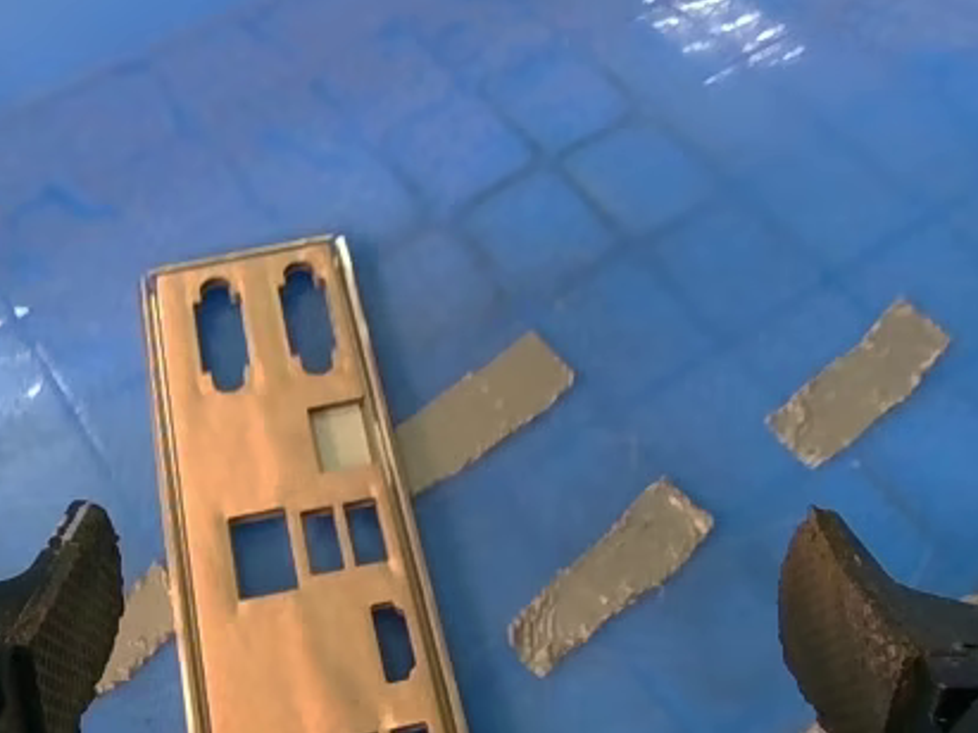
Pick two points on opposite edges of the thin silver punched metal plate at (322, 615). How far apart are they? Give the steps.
True size: about 5.3 cm
Opposite edges: (178, 641), (430, 591)
Size in the image = sqrt((430 - 178)^2 + (641 - 591)^2) = 257 px
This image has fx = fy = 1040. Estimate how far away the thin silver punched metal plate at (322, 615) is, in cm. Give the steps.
Depth = focal length * true size / size in the image = 1040 * 5.3 / 257 = 21.4 cm
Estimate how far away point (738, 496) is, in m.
0.226
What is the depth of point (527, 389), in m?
0.242
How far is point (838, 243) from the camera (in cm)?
25.6
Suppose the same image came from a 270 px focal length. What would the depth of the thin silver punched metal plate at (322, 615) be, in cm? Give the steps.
Depth = focal length * true size / size in the image = 270 * 5.3 / 257 = 5.6 cm
